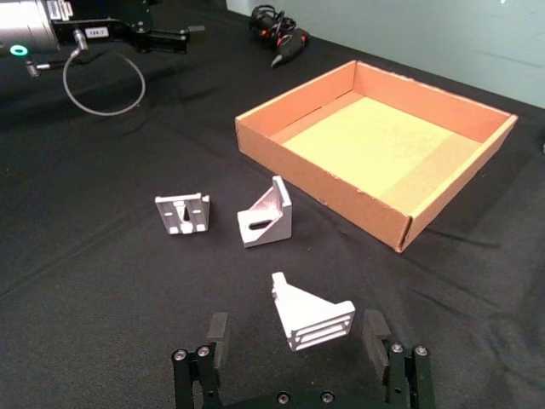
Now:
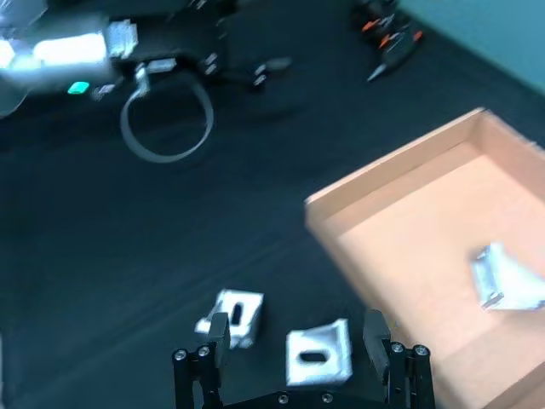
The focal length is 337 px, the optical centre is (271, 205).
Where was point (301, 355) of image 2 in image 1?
[251, 226]
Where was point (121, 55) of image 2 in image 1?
[58, 20]
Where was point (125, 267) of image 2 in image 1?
[72, 206]
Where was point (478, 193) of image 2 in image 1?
[368, 116]
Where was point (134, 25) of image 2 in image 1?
[69, 3]
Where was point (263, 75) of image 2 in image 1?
[184, 36]
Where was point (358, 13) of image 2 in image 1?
[255, 26]
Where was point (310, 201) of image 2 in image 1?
[237, 120]
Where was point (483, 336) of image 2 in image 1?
[392, 190]
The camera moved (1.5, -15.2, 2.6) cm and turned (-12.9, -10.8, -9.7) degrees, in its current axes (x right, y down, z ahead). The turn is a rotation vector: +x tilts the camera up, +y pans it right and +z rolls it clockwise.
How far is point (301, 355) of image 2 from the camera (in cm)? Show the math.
In image 1: (251, 226)
Lens distortion: small
Without the rotation = (251, 226) rotated by (12.9, 10.8, 9.7) degrees = (318, 151)
Shift in y = 151 - 355 = -204 px
Pixels from centre = 151 - 205 = -54 px
Depth = (focal length · move down - pixels from centre · move ahead) / shift = (337 · (-15.2) - (-54) · 2.6) / (-204) = (-5122.4 - (-140.4)) / (-204) = -4982 / (-204) = 24.4 cm
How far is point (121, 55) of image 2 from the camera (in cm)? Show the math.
In image 1: (58, 20)
Lens distortion: small
Without the rotation = (58, 20) rotated by (12.9, 10.8, 9.7) degrees = (152, -102)
Shift in y = -102 - 55 = -157 px
Pixels from centre = -102 - 205 = -307 px
Depth = (focal length · move down - pixels from centre · move ahead) / shift = (337 · (-15.2) - (-307) · 2.6) / (-157) = (-5122.4 - (-798.2)) / (-157) = -4324.2 / (-157) = 27.5 cm
